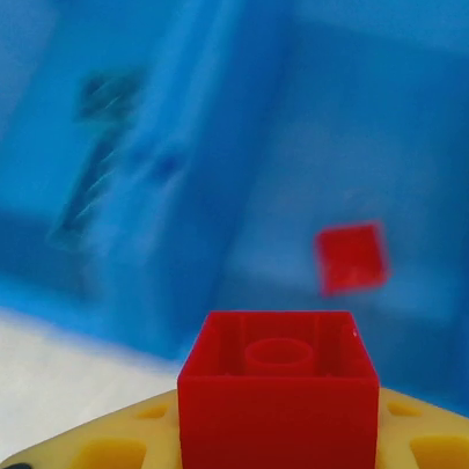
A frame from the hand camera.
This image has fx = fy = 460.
How big is the gap between the gripper tips and the small red studded plastic block located at (278, 415)?
[A] 1.2 inches
[B] 0.8 inches
[C] 0.4 inches
[D] 0.5 inches
A
